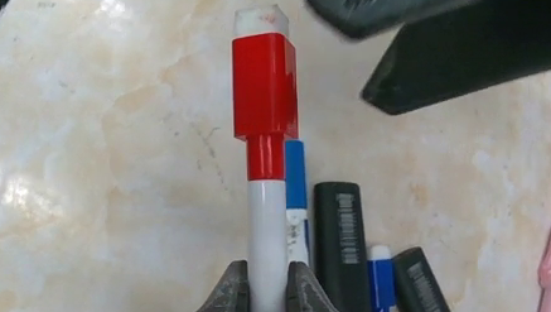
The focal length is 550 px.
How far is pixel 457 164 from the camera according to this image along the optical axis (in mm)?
309

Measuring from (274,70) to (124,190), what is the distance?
4.49 inches

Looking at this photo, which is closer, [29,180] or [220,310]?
[220,310]

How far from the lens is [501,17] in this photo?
0.514 feet

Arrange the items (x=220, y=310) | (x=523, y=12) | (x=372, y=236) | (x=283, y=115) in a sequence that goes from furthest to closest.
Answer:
1. (x=372, y=236)
2. (x=523, y=12)
3. (x=283, y=115)
4. (x=220, y=310)

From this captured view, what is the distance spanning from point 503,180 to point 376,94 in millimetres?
193

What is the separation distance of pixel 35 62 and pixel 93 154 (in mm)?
41

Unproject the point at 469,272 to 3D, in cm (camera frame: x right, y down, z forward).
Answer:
(10.9, 6.5, 29.7)

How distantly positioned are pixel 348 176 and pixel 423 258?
5.6 centimetres

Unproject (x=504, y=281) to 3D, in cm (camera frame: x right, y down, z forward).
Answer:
(13.4, 7.3, 30.9)

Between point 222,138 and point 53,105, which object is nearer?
point 53,105

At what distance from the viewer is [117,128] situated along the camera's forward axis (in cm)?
22.2

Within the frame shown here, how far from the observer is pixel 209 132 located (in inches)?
9.50

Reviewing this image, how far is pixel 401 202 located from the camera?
0.284 meters

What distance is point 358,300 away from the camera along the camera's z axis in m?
0.241

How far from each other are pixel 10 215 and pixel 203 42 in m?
0.109

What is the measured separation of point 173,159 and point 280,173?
4.45 inches

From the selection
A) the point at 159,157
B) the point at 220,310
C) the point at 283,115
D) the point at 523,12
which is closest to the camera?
the point at 220,310

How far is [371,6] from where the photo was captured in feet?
0.297

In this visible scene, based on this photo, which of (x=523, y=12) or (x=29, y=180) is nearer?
(x=523, y=12)

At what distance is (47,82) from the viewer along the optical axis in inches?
8.41

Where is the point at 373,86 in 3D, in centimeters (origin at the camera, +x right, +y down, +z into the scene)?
(3.0, -2.1, 16.8)

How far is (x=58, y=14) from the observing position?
22.1 cm
